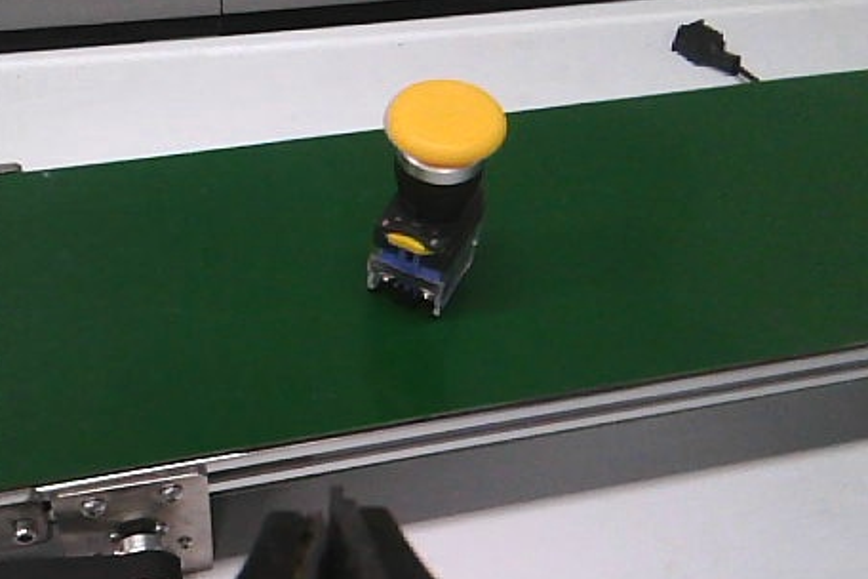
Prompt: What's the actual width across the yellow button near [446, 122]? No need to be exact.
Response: ~36mm

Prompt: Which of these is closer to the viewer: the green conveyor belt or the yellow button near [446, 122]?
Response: the yellow button

